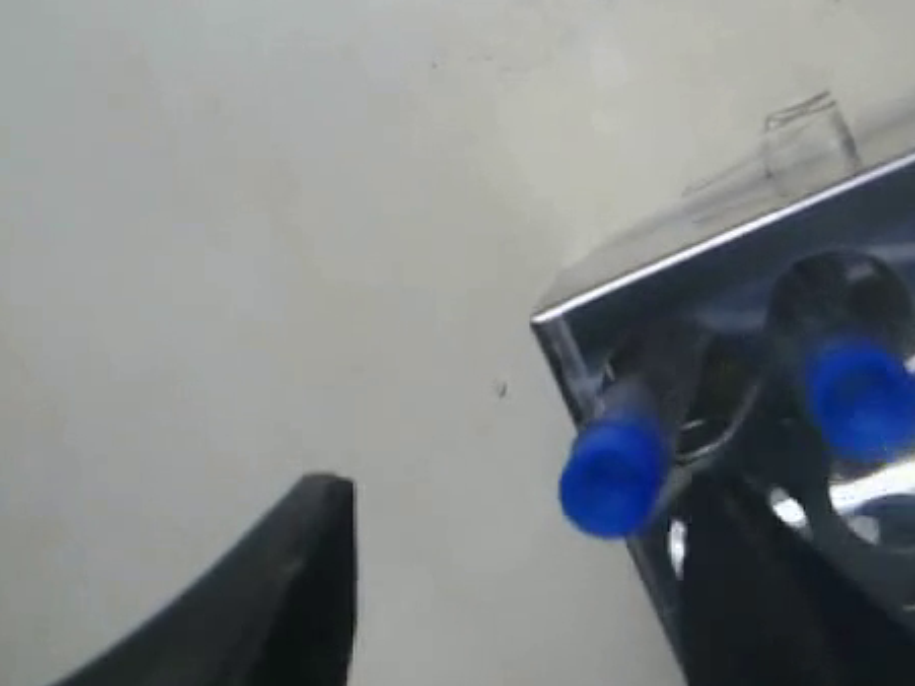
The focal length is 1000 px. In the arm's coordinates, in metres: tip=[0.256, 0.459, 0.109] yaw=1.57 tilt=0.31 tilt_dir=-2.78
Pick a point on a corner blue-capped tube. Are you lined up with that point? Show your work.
Corner blue-capped tube: pixel (611, 473)
Where the gripper would land: (571, 385)
Error right in the picture ≈ 0.011 m
Error up in the picture ≈ 0.012 m (measured in the arm's xy plane; from this camera angle, the point appears below the landing spot)
Picture right, in the arm's axes = (cos(yaw), sin(yaw)) = (cos(1.57), sin(1.57)) = (0.001, 1.000)
Picture up, in the arm's axes = (-sin(yaw), cos(yaw)) = (-1.000, 0.001)
Move = error right * picture right + error up * picture up = 0.011 * (0.001, 1.000) + 0.012 * (-1.000, 0.001) = (-0.012, 0.011) m
New position = tip + move = (0.256, 0.459) + (-0.012, 0.011) = (0.244, 0.470) m
Length of the move = sqrt((-0.012)^2 + 0.011^2) = 0.016 m
Lined up (within 0.02 m)? 0.016 < 0.02, so yes
